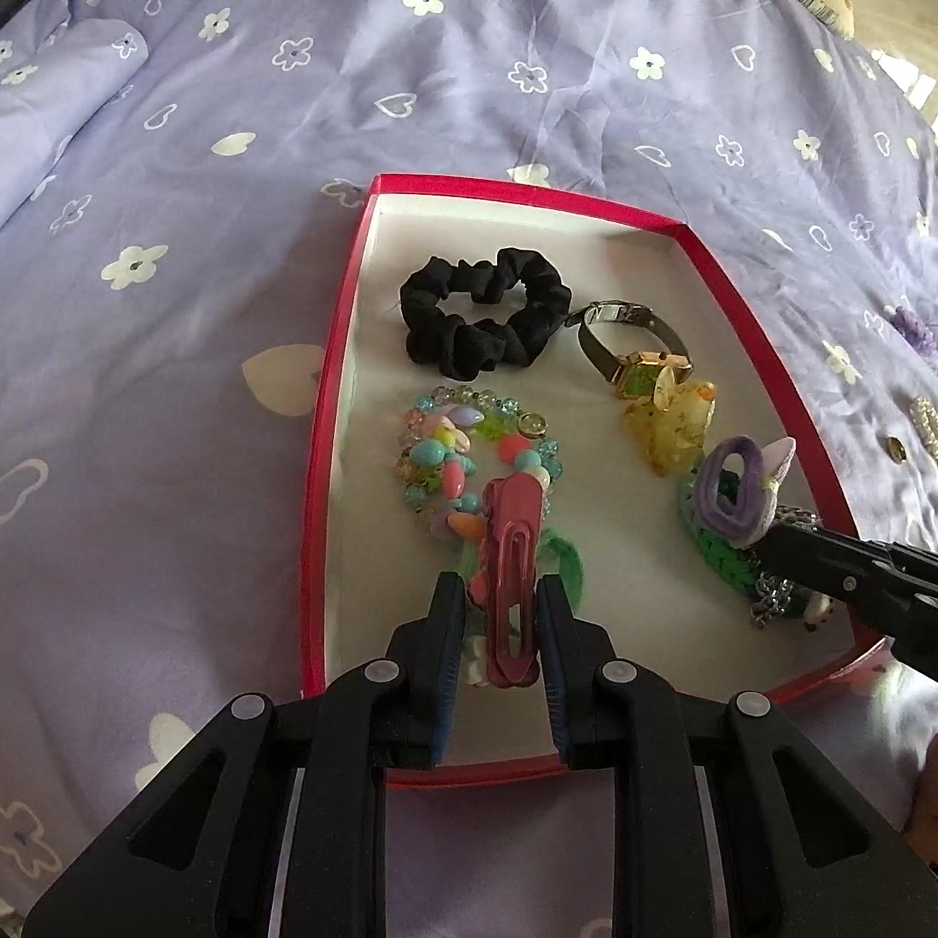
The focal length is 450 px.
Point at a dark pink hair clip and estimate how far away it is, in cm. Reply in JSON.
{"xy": [512, 571], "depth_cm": 11.8}
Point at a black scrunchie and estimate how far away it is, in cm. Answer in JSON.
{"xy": [483, 322], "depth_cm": 18.0}
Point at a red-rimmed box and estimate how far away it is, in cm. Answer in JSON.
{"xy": [332, 405], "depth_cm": 13.8}
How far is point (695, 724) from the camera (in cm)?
6.7
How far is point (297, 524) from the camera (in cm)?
13.4
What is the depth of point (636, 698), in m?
0.07
